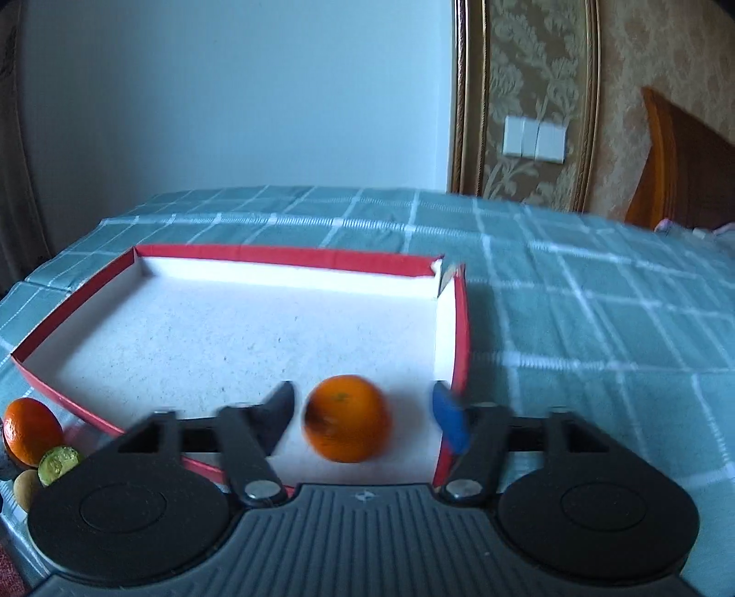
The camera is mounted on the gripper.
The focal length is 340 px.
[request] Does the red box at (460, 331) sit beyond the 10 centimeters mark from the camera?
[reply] Yes
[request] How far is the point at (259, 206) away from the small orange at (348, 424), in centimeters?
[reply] 43.5 centimeters
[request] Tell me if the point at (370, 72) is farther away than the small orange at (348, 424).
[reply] Yes
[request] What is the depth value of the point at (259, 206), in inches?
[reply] 19.5 inches
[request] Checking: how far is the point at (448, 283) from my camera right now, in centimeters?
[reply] 25.9 centimeters
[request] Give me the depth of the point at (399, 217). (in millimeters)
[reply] 439 millimeters
